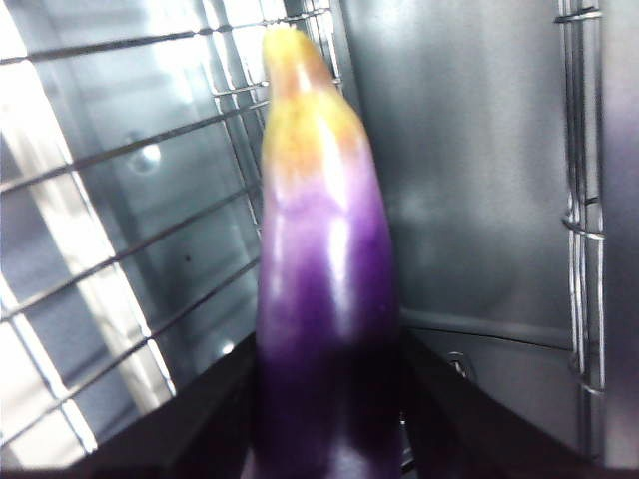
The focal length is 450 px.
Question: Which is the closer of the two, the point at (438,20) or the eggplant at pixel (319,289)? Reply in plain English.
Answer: Checking the point at (438,20) against the eggplant at pixel (319,289), the one with less depth is the eggplant at pixel (319,289).

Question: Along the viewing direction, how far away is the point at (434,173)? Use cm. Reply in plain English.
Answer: Seen from the camera, the point at (434,173) lies at a depth of 25.5 centimetres.

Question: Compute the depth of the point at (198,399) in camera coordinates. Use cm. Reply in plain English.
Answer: Measured from the camera, the point at (198,399) is 8.5 centimetres away.

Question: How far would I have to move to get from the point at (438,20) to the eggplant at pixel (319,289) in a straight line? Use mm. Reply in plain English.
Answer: From the point at (438,20) to the eggplant at pixel (319,289) it is 186 millimetres.

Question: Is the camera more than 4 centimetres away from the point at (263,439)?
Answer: Yes.

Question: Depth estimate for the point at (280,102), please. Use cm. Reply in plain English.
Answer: The point at (280,102) appears at a camera distance of 9.6 centimetres.

